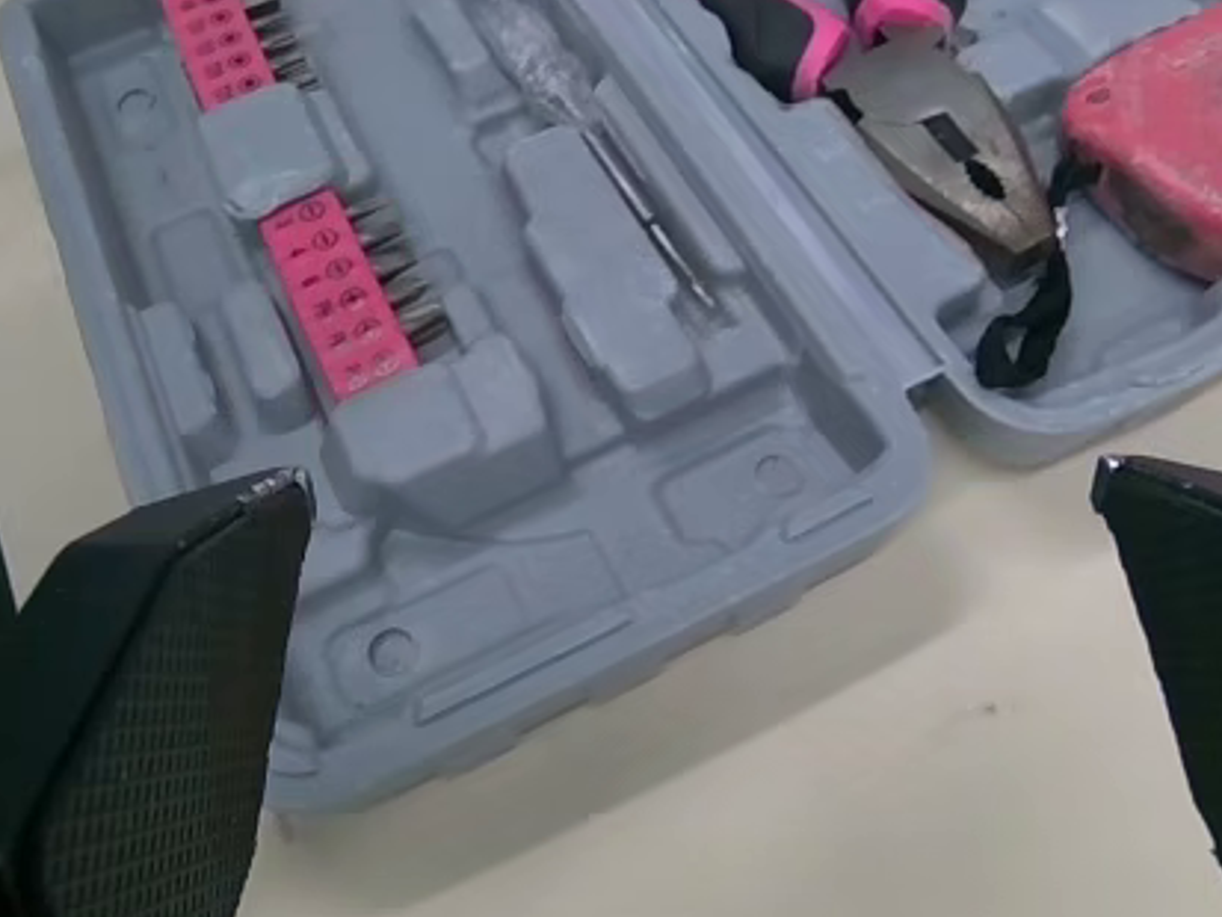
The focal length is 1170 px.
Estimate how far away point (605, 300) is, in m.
0.21
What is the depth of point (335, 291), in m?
0.21
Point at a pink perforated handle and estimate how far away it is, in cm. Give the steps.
Position in the image: (362, 350)
Edge pixels: (295, 313), (375, 274)
Apparent size = √((375 − 295)² + (313 − 274)²) = 89 px
Actual size ≈ 1.6 cm
Depth = focal length × actual size ÷ apparent size = 1170 × 1.6 ÷ 89 = 21.0 cm
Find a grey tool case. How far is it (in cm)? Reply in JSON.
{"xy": [605, 483], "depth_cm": 19.7}
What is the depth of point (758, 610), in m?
0.18
